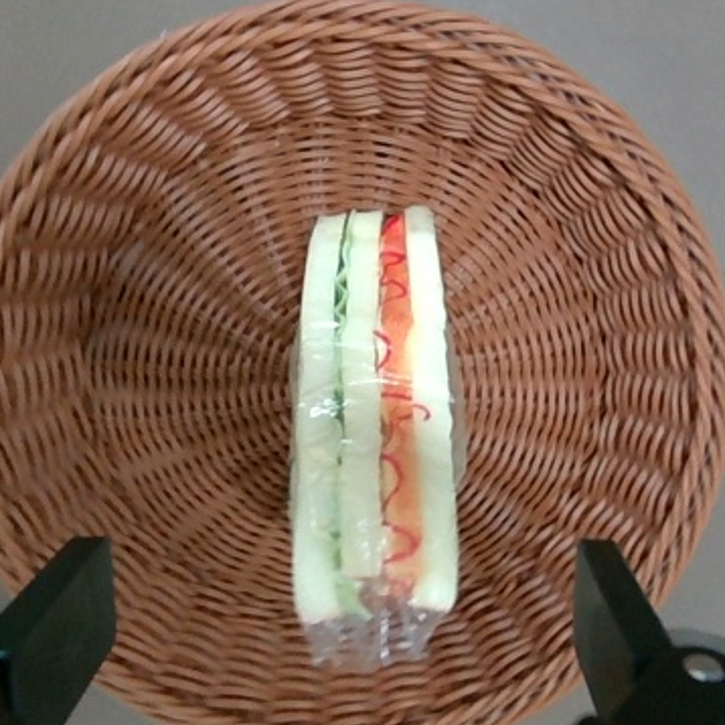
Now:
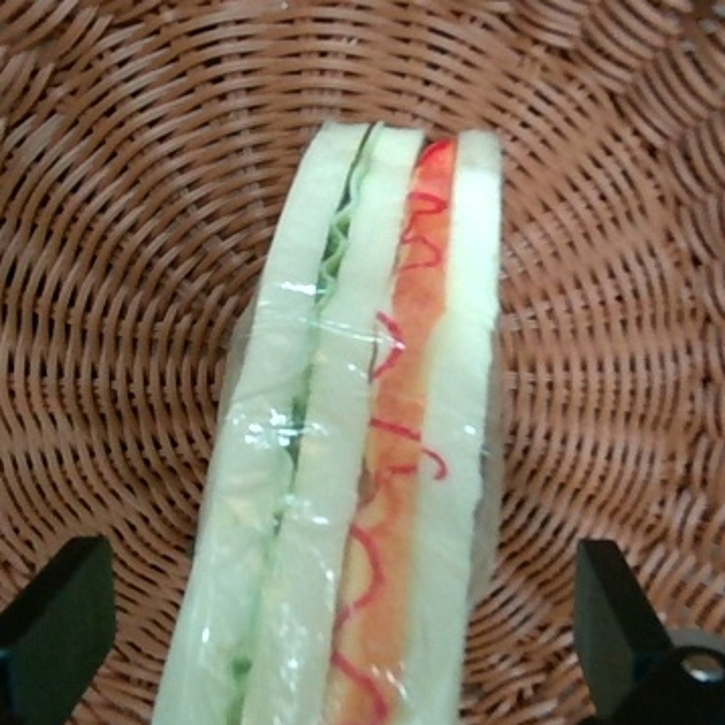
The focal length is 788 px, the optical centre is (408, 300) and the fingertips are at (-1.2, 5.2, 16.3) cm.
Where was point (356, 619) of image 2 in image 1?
[392, 500]
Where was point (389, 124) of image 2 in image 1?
[359, 210]
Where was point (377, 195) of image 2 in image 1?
[360, 258]
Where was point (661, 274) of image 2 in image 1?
[556, 272]
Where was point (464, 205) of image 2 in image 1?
[415, 255]
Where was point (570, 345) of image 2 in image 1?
[504, 330]
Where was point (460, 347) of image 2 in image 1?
[427, 342]
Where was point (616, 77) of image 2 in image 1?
[501, 152]
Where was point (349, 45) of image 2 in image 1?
[324, 162]
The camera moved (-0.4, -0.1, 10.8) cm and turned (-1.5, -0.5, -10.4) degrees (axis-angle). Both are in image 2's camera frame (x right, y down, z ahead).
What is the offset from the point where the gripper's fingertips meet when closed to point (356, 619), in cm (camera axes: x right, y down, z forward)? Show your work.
Match in image 1: (392, 500)
Lens distortion: small
Without the rotation = (392, 500) rotated by (1.5, 0.5, 10.4) degrees = (365, 473)
Shift in y = 473 - 619 = -146 px
Pixels from centre = 473 - 300 = 173 px
Depth = (focal length * move down - pixels from centre * move ahead) / shift = (788 * (-0.1) - 173 * 10.8) / (-146) = (-78.8 - 1868.4) / (-146) = -1947.2 / (-146) = 13.3 cm
Right of the camera = (x - centre x) * depth / focal length = (356 - 408) * 13.3 / 788 = -0.9 cm
Down from the camera = (y - centre y) * depth / focal length = (619 - 300) * 13.3 / 788 = 5.4 cm
Offset = (right, down, depth) - fingertips = (-0.9, 5.4, 13.3) - (-1.2, 5.2, 16.3) = (0.3, 0.2, -3.0) cm
Would closing now pinch that exact spot? maybe
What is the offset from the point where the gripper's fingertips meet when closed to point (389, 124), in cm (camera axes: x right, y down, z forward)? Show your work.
Match in image 1: (359, 210)
Lens distortion: small
Without the rotation = (359, 210) rotated by (1.5, 0.5, 10.4) degrees = (385, 182)
Shift in y = 182 - 124 = 58 px
Pixels from centre = 182 - 300 = -118 px
Depth = (focal length * move down - pixels from centre * move ahead) / shift = (788 * (-0.1) - (-118) * 10.8) / 58 = (-78.8 - (-1274.4)) / 58 = 1195.6 / 58 = 20.6 cm
Right of the camera = (x - centre x) * depth / focal length = (389 - 408) * 20.6 / 788 = -0.5 cm
Down from the camera = (y - centre y) * depth / focal length = (124 - 300) * 20.6 / 788 = -4.6 cm
Offset = (right, down, depth) - fingertips = (-0.5, -4.6, 20.6) - (-1.2, 5.2, 16.3) = (0.7, -9.8, 4.3) cm
Would closing now pinch that exact spot? no
